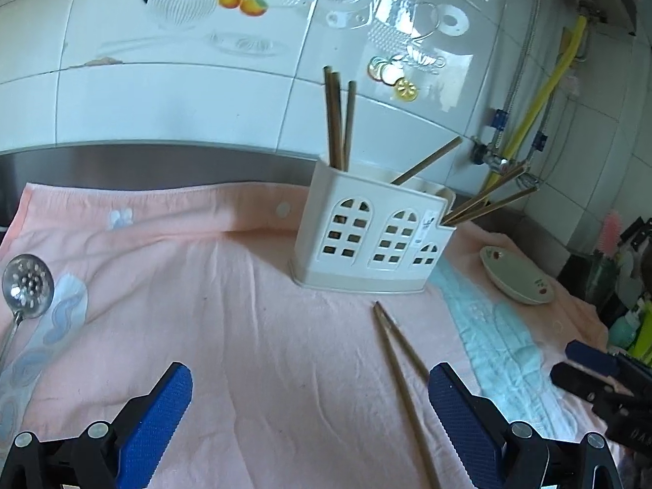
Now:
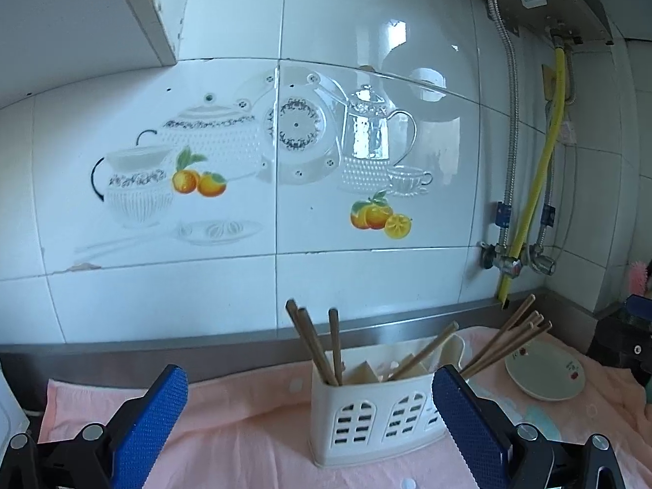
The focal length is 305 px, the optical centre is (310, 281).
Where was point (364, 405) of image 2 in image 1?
[363, 206]
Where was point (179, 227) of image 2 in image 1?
[213, 34]
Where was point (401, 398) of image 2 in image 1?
[398, 211]
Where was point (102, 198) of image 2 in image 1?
[146, 0]
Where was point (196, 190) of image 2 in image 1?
[238, 8]
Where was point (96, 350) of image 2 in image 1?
[88, 147]
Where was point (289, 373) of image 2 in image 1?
[280, 193]
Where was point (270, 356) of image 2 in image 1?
[265, 171]
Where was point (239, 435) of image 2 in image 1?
[218, 245]
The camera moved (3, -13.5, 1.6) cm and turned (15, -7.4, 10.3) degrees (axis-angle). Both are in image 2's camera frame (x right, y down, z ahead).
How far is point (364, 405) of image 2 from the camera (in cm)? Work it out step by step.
In image 1: (363, 206)
Lens distortion: too large to triangulate
Depth by eye ≈ 28.6 cm
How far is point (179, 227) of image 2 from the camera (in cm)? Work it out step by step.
In image 1: (213, 34)
Lens distortion: too large to triangulate
Depth by eye ≈ 33.6 cm
